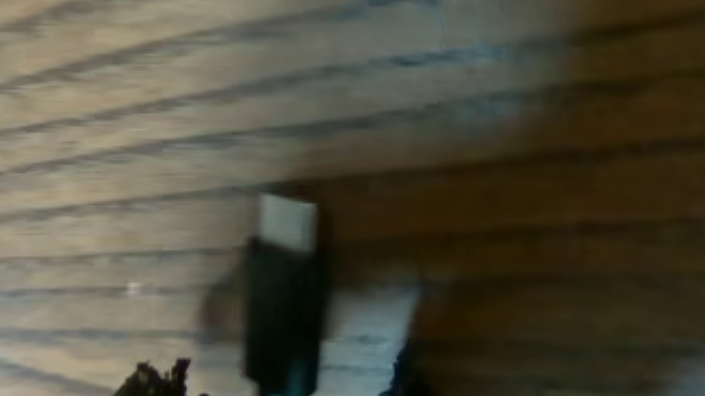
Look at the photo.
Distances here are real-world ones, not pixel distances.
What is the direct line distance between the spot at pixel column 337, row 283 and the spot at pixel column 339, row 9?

about 38 mm

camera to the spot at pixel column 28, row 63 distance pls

about 102 mm

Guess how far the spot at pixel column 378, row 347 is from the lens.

about 102 mm

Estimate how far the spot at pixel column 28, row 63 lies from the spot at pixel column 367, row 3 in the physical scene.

about 55 mm

